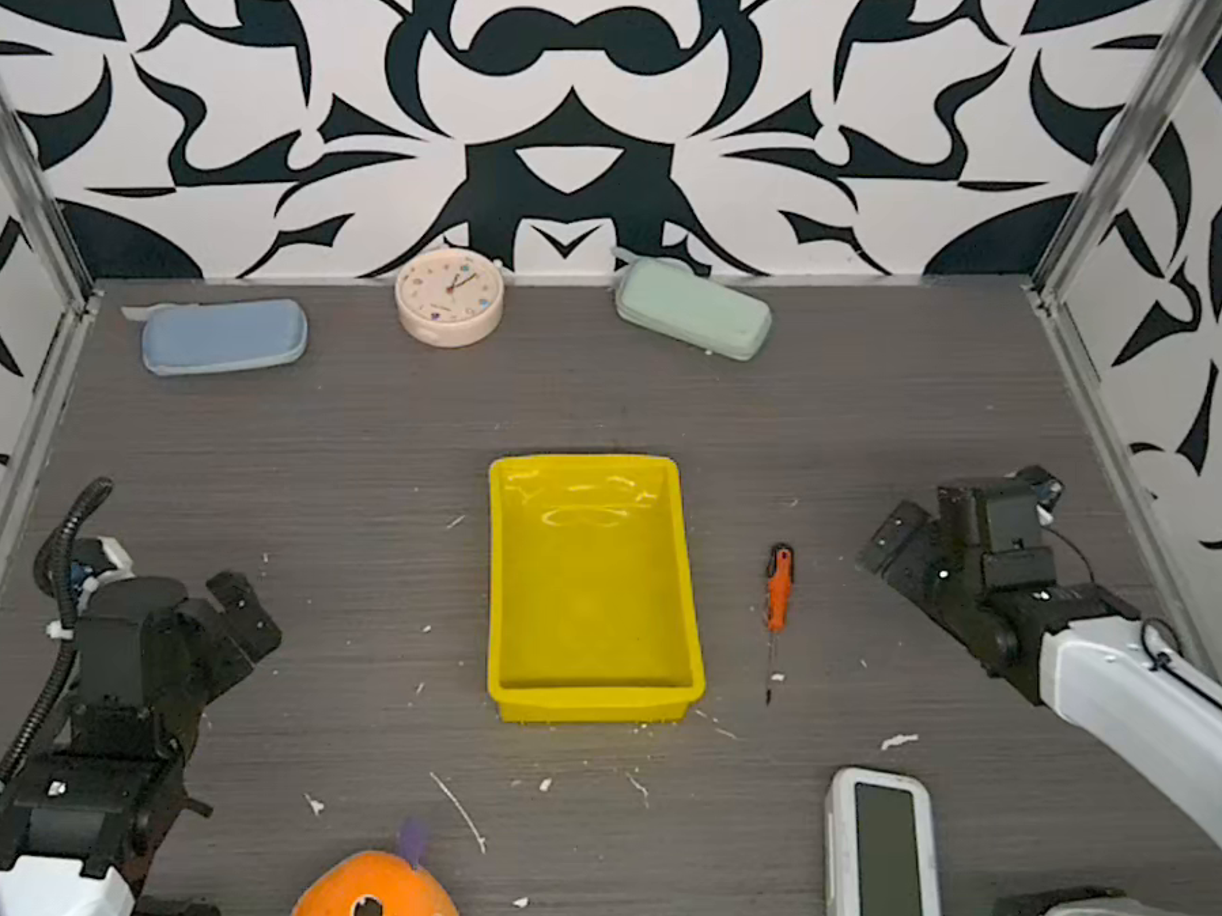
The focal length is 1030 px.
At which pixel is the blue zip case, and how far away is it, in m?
(223, 333), 1.151 m
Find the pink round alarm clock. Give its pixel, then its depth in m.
(447, 298), 1.185 m
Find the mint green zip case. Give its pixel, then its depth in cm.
(708, 313), 118.3 cm
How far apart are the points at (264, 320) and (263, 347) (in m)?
0.040
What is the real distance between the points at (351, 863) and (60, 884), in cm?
27.9
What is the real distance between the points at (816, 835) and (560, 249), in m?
0.701
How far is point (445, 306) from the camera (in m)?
1.178
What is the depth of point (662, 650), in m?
0.940
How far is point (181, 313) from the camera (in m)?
1.175
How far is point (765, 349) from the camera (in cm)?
115.8
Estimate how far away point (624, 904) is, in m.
0.801
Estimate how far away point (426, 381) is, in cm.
115.6
